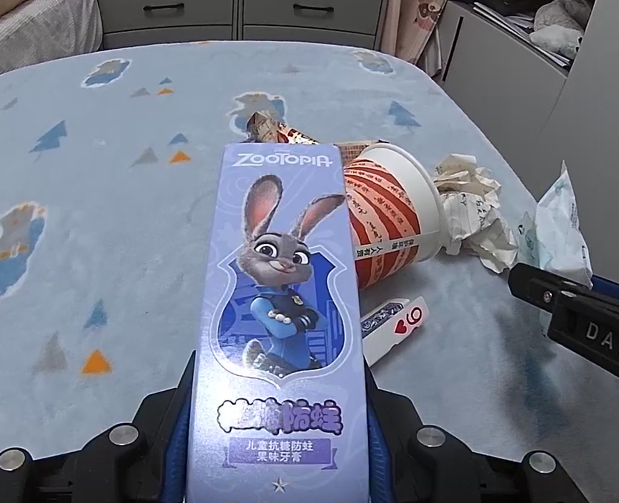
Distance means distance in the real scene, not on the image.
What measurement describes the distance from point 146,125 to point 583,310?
34.1cm

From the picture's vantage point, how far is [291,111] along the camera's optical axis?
34.7 cm

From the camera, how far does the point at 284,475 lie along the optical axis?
3.00 inches

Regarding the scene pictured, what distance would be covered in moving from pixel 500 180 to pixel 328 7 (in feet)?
3.38

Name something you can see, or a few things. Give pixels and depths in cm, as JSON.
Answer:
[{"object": "purple Zootopia toothpaste box", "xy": [279, 324], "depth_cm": 9.8}]

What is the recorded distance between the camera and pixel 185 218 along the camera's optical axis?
0.24 meters

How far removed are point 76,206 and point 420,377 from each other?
24.5cm

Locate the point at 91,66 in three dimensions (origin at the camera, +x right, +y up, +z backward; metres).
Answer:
(-0.279, 0.250, -0.402)

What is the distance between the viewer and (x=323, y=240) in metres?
0.11

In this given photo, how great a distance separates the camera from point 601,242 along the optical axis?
570mm

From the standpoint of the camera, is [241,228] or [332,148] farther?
[332,148]

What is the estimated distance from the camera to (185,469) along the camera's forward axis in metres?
0.08

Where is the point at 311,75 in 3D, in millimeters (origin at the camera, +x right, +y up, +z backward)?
(6, 206, -416)

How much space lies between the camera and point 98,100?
1.107 ft

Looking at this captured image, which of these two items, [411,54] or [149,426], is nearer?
[149,426]

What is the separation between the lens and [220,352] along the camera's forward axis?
0.09 metres

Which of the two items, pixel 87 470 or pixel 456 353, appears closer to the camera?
pixel 87 470

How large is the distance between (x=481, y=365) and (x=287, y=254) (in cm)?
14.7
